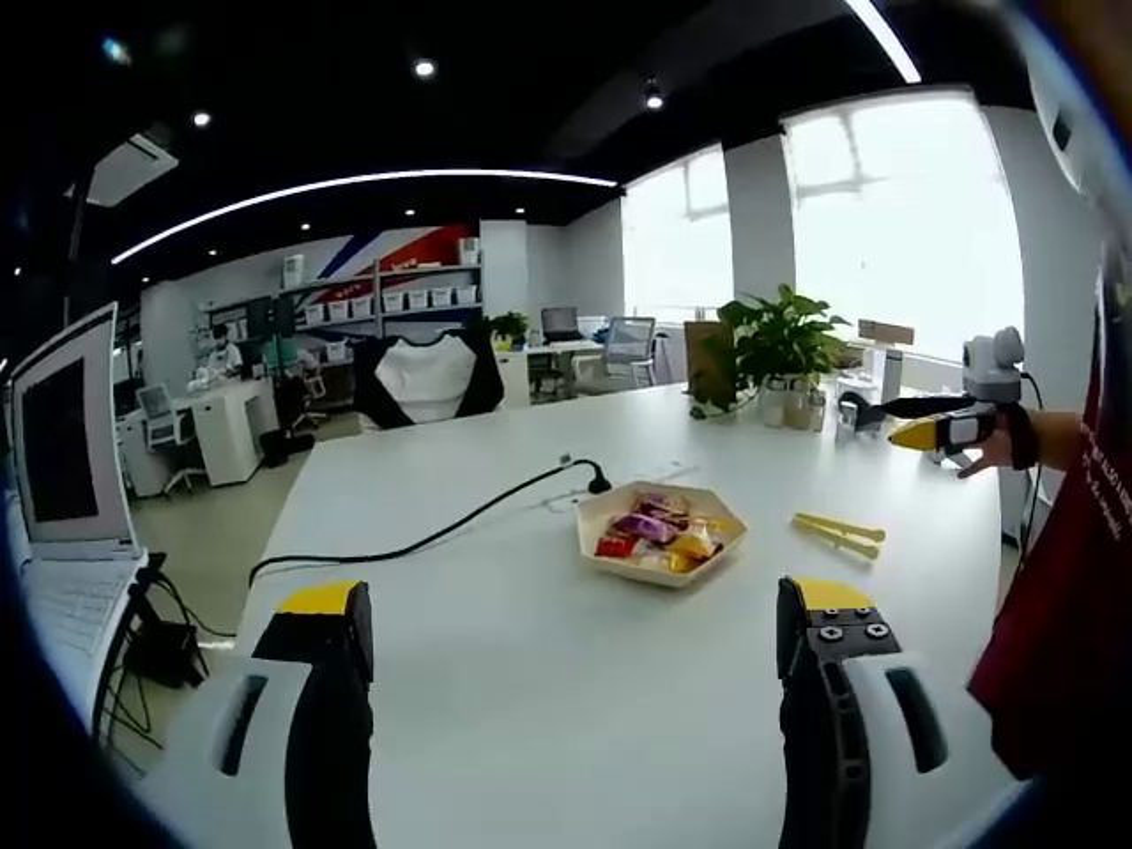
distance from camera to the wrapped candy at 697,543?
0.36 meters
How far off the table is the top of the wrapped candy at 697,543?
0.04 meters
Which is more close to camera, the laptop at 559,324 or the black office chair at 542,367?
the laptop
